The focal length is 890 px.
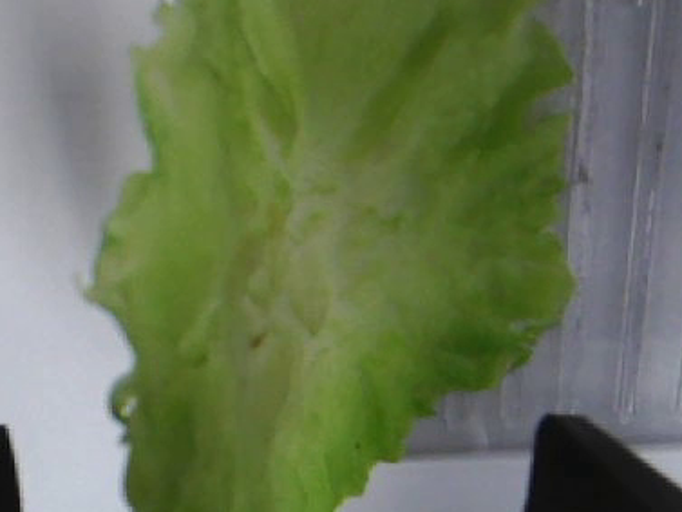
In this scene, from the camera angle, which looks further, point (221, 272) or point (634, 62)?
point (634, 62)

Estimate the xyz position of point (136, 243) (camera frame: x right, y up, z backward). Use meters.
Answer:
(-0.019, 0.001, -0.082)

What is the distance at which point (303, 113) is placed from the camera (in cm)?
12.8

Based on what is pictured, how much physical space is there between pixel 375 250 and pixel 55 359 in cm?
7.0

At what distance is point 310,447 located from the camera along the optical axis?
14.4 centimetres

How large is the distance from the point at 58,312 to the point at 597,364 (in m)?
0.104

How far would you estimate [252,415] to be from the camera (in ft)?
0.382

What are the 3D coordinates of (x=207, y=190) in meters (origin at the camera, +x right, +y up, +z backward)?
(-0.014, 0.007, -0.095)

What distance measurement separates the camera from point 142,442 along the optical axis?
3.45 inches

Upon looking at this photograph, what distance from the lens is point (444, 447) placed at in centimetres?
18.4

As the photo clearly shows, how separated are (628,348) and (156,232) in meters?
0.117

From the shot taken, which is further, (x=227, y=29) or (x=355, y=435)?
(x=355, y=435)

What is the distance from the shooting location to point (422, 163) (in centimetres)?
14.5

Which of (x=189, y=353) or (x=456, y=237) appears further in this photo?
(x=456, y=237)

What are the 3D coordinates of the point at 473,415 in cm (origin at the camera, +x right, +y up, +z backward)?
(2.6, -3.2, -18.0)

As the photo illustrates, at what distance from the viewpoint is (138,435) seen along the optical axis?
3.43 inches

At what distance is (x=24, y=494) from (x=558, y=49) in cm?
13.7

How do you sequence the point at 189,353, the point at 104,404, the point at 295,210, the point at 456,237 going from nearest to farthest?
the point at 189,353, the point at 295,210, the point at 456,237, the point at 104,404

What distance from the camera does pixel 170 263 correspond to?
88 mm

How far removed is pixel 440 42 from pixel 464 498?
0.099 meters

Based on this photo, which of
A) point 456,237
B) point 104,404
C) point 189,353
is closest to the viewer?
point 189,353

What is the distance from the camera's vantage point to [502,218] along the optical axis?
155 mm

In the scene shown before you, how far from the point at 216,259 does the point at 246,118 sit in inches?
0.89
